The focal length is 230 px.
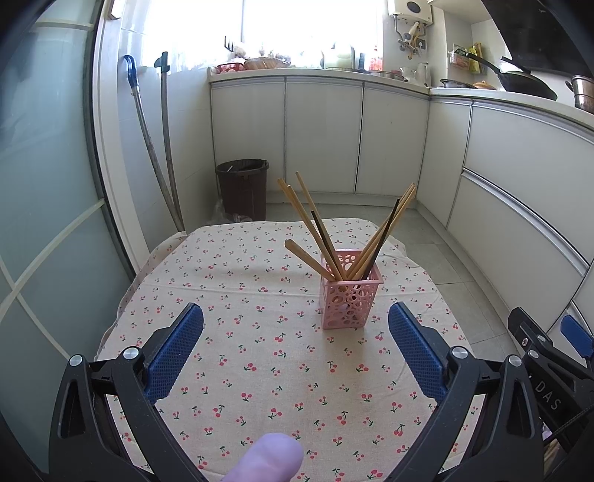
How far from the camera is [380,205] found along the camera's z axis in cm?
134.8

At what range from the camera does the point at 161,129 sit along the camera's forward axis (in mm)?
622

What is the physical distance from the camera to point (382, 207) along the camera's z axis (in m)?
1.353

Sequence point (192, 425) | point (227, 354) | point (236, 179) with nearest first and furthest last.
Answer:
point (192, 425) < point (227, 354) < point (236, 179)

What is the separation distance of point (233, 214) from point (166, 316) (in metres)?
0.775

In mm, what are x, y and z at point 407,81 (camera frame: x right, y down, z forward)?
(730, -1056, 1101)

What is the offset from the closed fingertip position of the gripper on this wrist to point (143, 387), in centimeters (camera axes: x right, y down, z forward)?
(-5.0, 1.3, -8.0)

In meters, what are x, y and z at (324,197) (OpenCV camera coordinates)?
(0.163, -0.263, 1.328)

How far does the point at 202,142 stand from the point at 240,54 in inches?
35.86

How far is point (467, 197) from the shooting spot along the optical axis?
79.0cm

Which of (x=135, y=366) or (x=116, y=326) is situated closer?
(x=135, y=366)

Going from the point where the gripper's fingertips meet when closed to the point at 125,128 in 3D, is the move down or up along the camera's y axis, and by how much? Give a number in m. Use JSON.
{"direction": "up", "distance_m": 0.345}

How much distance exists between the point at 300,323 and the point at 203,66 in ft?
3.997

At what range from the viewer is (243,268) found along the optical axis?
0.447m

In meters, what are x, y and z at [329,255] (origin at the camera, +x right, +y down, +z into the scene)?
(0.038, 0.016, 0.272)

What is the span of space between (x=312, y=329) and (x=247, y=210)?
825 mm

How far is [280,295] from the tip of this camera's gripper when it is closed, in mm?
275

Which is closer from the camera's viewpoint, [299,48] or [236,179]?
[236,179]

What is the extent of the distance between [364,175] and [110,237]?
1.235 m

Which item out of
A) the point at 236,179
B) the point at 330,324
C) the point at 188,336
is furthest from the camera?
the point at 236,179

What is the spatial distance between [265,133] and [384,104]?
0.665 metres

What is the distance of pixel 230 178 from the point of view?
0.971 m

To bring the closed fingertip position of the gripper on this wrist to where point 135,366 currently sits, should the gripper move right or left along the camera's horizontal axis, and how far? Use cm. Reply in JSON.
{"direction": "left", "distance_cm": 5.5}

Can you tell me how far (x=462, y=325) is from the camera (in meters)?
0.596

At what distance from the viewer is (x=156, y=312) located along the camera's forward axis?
1.120ft

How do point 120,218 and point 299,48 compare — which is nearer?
point 120,218

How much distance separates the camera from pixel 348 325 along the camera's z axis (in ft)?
1.091
